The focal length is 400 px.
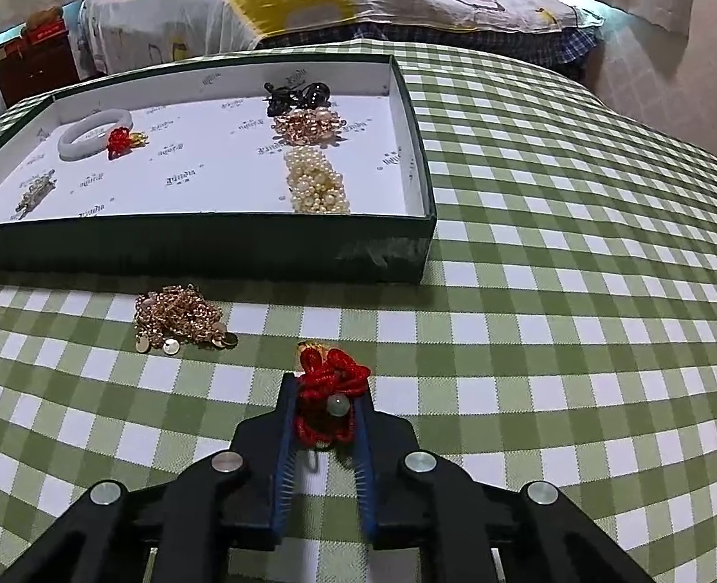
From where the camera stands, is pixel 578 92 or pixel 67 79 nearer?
pixel 578 92

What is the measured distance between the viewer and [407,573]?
93 mm

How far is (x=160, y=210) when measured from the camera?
0.191 m

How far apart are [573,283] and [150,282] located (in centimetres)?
19.5

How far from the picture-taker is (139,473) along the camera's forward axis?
106 mm

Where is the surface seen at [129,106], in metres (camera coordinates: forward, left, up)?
(0.287, 0.204, 0.169)

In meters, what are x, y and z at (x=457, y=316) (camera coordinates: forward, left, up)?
(0.155, -0.040, -0.010)

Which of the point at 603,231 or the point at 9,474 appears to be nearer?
the point at 9,474

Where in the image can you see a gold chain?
(181,317)

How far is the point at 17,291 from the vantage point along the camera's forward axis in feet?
0.498

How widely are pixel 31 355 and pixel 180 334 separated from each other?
0.077m

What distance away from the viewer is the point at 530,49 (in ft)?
3.043

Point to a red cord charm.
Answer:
[328,388]

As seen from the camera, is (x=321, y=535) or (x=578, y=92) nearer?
(x=321, y=535)

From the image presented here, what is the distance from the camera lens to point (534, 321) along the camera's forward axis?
15.4cm

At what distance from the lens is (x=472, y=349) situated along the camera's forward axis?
14.5cm

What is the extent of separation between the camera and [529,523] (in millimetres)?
61

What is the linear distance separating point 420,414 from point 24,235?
192 mm

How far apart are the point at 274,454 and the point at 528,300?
12.7cm

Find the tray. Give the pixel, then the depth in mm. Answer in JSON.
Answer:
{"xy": [197, 246], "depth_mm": 147}
